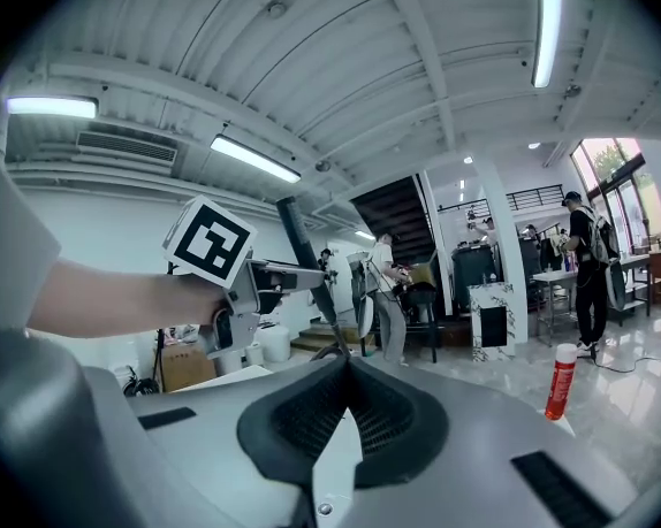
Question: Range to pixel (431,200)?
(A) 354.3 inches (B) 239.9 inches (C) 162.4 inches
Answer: C

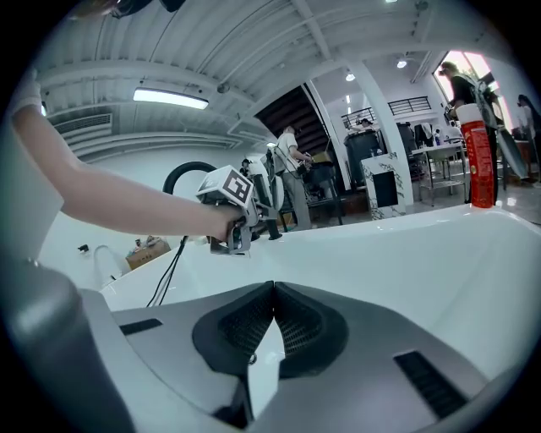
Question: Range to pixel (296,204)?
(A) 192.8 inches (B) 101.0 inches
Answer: B

